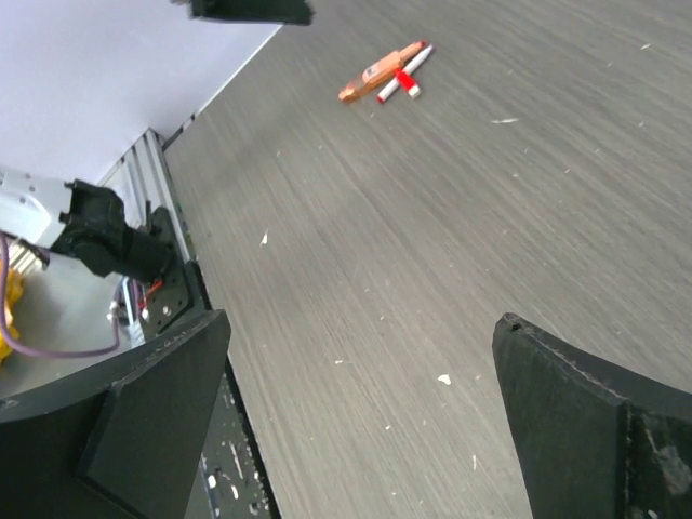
> Is point (282, 490) more in the foreground than point (626, 185)?
No.
> Is point (400, 142) more in the foreground than point (537, 336)?
No.
> Is point (301, 456) more in the foreground than point (413, 95)?
Yes.
> depth of point (337, 400)
(in m)
0.42
